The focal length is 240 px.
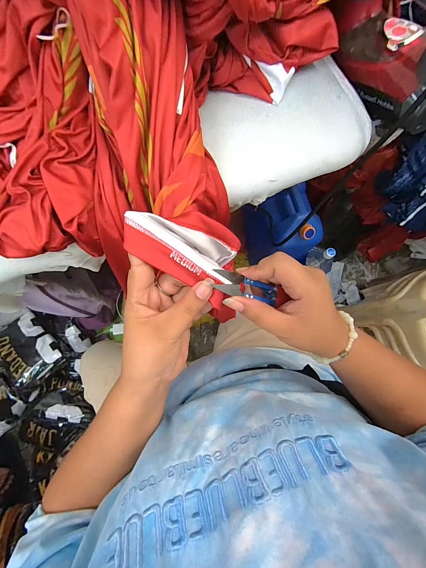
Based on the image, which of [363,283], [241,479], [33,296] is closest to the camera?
[241,479]

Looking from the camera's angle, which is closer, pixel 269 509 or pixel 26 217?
pixel 269 509

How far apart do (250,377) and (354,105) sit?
0.425m

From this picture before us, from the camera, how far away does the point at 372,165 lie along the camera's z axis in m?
0.654

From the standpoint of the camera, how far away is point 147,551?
0.526 ft

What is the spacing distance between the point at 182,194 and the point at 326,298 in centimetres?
19.0

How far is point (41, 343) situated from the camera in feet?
2.729

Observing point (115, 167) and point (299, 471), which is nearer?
point (299, 471)

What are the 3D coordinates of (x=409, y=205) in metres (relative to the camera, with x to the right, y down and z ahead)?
(0.484, -0.194, 0.590)

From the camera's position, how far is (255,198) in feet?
1.246

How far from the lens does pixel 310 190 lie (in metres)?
0.859

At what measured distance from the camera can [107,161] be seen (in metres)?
0.291

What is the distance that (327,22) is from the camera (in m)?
0.314

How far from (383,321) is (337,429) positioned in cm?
53.2

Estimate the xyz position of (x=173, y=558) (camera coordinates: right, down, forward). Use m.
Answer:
(-0.025, 0.177, 0.155)

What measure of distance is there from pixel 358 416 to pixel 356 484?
0.507 ft

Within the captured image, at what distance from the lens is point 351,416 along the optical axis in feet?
0.929

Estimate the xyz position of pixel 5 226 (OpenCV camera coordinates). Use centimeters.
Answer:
(-23.5, -6.5, 27.2)

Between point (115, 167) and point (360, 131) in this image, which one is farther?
point (360, 131)

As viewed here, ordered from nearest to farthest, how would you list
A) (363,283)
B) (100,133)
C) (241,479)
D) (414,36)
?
(241,479) → (100,133) → (414,36) → (363,283)

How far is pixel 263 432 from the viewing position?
8.07 inches

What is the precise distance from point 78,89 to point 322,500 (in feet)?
1.476

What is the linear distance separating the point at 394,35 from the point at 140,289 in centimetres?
49.0
